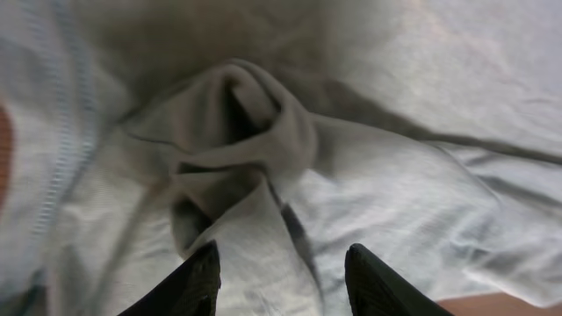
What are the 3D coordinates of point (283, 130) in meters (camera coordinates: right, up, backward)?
(0.000, 0.010, -0.101)

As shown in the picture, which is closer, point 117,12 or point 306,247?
point 117,12

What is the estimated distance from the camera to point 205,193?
0.10 m

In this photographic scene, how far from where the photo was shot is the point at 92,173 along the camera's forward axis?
10.7 cm

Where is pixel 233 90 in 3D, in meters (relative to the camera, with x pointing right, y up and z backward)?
(-0.017, 0.023, -0.097)

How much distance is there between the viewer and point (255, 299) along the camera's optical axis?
0.13m

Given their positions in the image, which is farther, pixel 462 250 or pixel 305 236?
pixel 462 250

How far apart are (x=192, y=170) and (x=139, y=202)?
2.8 centimetres

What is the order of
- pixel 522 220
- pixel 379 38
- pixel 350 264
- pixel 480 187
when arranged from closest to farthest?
pixel 350 264 < pixel 379 38 < pixel 480 187 < pixel 522 220

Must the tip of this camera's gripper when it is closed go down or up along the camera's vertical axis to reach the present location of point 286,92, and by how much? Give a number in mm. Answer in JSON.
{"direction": "up", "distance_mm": 57}

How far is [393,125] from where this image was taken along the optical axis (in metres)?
0.14

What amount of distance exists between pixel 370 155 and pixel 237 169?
0.06 metres

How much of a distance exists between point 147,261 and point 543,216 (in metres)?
0.23

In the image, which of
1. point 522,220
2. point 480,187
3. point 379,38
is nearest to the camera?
point 379,38

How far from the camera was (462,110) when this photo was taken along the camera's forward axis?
0.15m

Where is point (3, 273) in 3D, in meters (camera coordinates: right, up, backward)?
(-0.112, -0.046, -0.113)

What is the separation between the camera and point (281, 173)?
0.362 ft

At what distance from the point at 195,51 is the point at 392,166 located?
0.10 m

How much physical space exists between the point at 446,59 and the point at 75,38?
15.4 cm

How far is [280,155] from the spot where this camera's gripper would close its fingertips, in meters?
0.04

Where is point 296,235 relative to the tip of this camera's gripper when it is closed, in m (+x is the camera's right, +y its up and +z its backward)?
(0.007, -0.003, -0.042)

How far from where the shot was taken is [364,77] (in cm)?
12.7

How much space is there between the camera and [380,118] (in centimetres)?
13.6

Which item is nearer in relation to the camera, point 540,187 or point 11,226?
point 11,226

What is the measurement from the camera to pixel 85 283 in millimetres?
117

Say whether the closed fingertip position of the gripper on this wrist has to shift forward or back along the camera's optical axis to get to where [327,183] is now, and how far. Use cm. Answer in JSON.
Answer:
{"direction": "forward", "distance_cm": 3.2}
